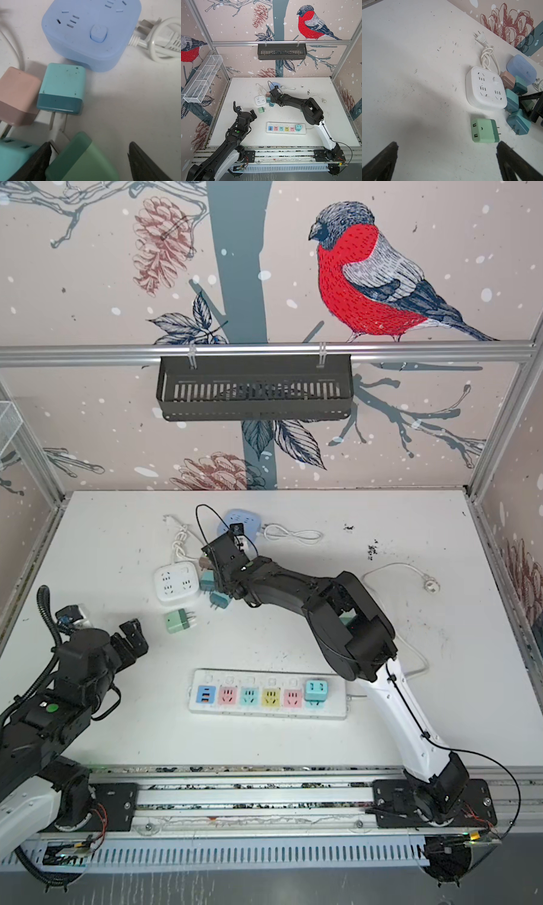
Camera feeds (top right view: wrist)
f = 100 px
forward reach from fingertips to the mint plug @ [484, 132]:
7.2 centimeters
side offset from the gripper to the mint plug @ [484, 132]:
right: 7.2 centimeters
